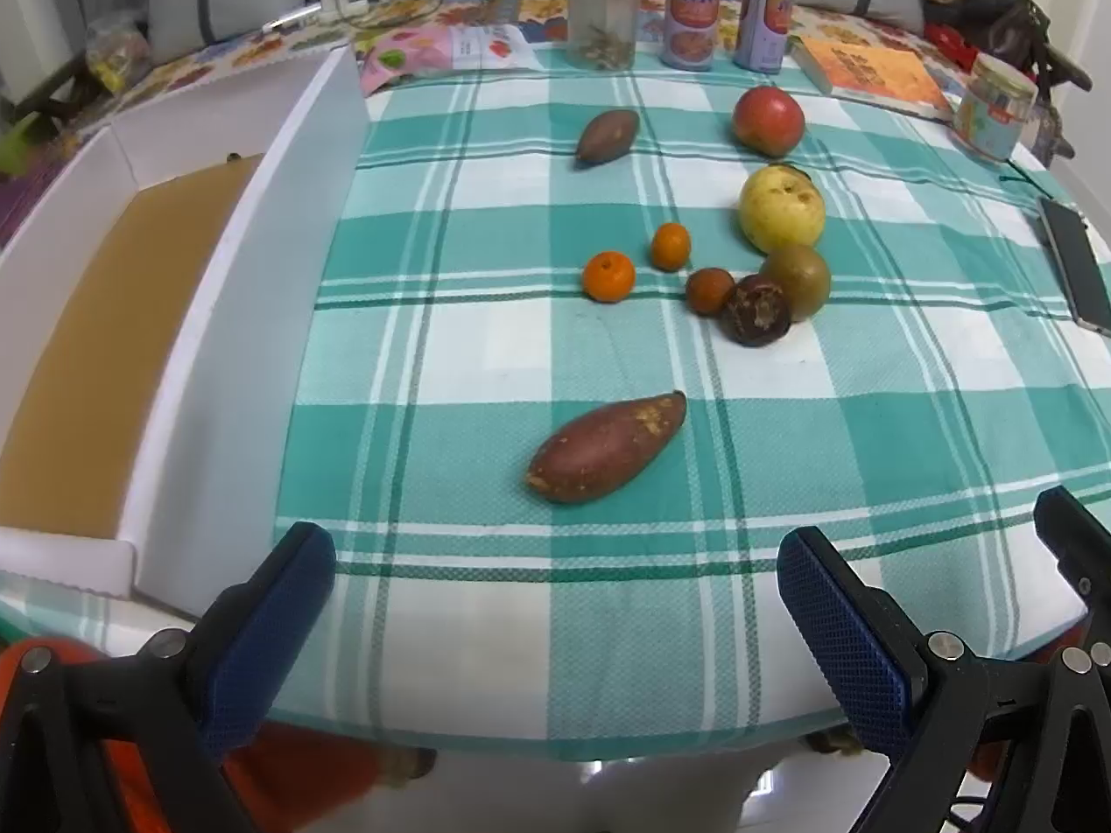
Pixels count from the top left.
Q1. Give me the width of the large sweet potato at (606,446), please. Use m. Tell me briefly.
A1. The large sweet potato at (606,446) measures 0.04 m across.

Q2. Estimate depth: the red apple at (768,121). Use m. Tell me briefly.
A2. The depth of the red apple at (768,121) is 0.40 m.

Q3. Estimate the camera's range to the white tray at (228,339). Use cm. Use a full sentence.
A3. The camera sees the white tray at (228,339) at a depth of 22 cm.

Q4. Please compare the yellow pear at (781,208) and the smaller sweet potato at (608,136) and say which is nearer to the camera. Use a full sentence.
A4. From the camera's viewpoint, the closer of the yellow pear at (781,208) and the smaller sweet potato at (608,136) is the yellow pear.

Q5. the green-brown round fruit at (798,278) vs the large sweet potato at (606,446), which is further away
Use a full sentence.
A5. Of the green-brown round fruit at (798,278) and the large sweet potato at (606,446), the camera is farther from the green-brown round fruit.

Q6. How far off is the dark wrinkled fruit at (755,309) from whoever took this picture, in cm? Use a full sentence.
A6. Along the camera's viewing axis, the dark wrinkled fruit at (755,309) is 29 cm out.

